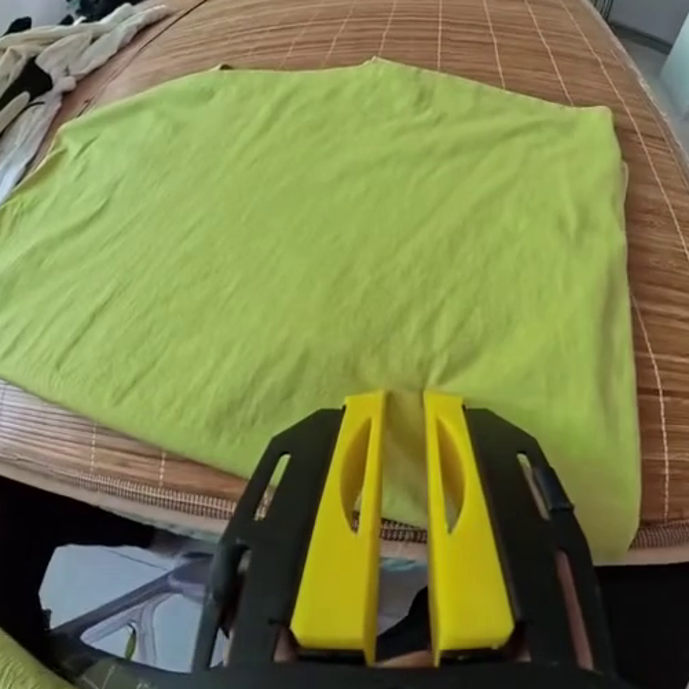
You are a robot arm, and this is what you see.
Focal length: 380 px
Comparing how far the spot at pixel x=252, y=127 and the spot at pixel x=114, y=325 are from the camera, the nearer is the spot at pixel x=114, y=325.
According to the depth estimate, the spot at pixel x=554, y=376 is six inches from the camera.
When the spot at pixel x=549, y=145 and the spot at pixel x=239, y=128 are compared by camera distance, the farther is the spot at pixel x=239, y=128.
